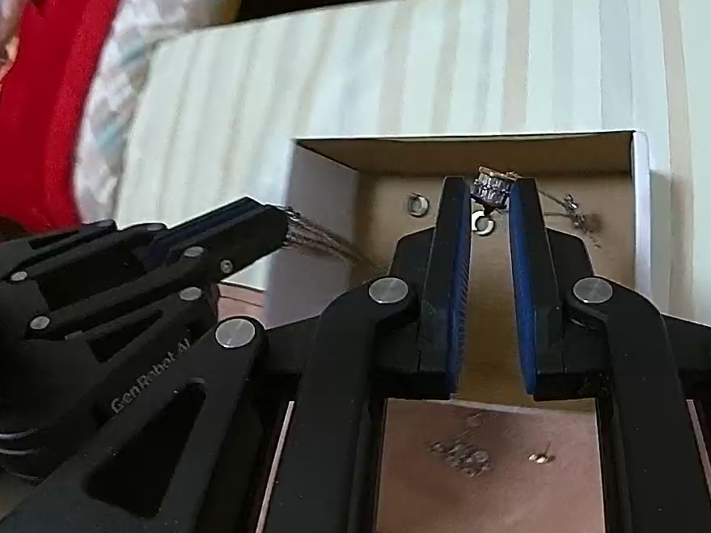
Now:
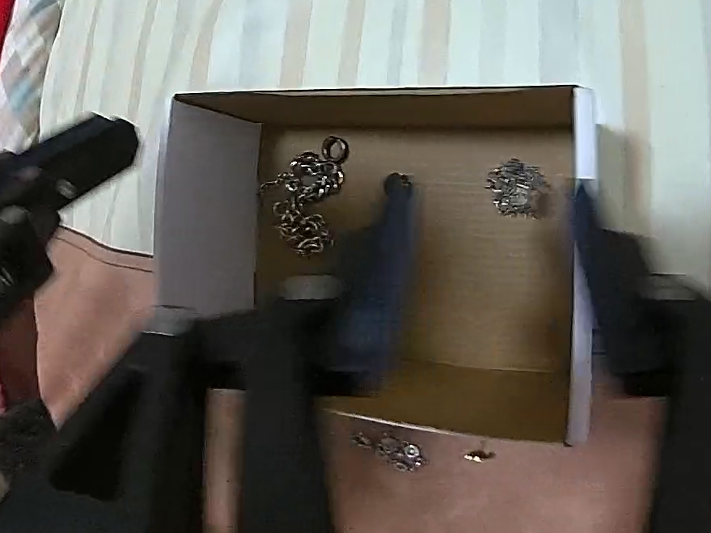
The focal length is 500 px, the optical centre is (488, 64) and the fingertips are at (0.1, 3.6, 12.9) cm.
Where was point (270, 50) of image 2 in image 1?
[368, 108]
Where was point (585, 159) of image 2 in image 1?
[641, 198]
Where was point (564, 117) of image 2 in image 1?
[624, 162]
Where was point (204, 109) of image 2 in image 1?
[312, 152]
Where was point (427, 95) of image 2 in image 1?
[509, 141]
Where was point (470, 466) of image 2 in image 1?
[533, 468]
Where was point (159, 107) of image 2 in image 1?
[258, 154]
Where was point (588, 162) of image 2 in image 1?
[644, 201]
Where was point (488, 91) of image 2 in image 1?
[561, 137]
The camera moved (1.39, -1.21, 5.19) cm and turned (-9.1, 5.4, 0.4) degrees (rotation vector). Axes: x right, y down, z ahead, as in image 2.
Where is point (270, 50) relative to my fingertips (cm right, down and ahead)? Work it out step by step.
Match in image 1: (368, 108)
Lens distortion: too large to triangulate
Estimated depth ≈ 26.9 cm
Right of the camera ≈ -12.5 cm
Down from the camera ≈ -0.8 cm
From the fingertips = (right, down, depth) − fingertips = (-12.5, -0.8, 26.9) − (0.1, 3.6, 12.9) = (-12.6, -4.4, 14.0) cm
If I closed now, would that point be between the fingertips? no
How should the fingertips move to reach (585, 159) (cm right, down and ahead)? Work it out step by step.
Match in image 1: (641, 198)
Lens distortion: too large to triangulate
Estimated depth ≈ 14.8 cm
Right of the camera = (x − centre x) × depth / focal length = (585 − 488) × 14.8 / 500 = 2.9 cm
Down from the camera = (y − centre y) × depth / focal length = (159 − 64) × 14.8 / 500 = 2.8 cm
From the fingertips = (right, down, depth) − fingertips = (2.9, 2.8, 14.8) − (0.1, 3.6, 12.9) = (2.8, -0.8, 1.9) cm
If I closed now, would that point be between the fingertips? no
